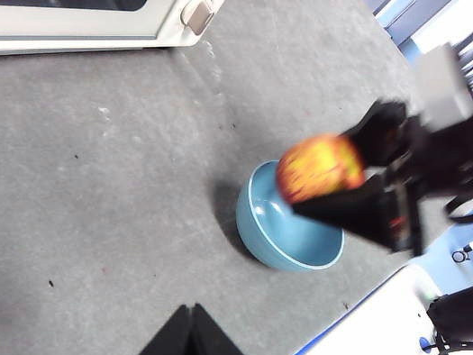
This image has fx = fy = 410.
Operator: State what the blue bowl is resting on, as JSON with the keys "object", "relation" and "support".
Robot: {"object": "blue bowl", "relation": "on", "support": "grey speckled surface"}
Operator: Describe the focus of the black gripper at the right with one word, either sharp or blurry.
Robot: blurry
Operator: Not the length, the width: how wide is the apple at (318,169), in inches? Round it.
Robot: 2 inches
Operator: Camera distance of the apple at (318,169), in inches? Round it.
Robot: 13 inches
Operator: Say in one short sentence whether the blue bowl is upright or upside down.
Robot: The blue bowl is upright.
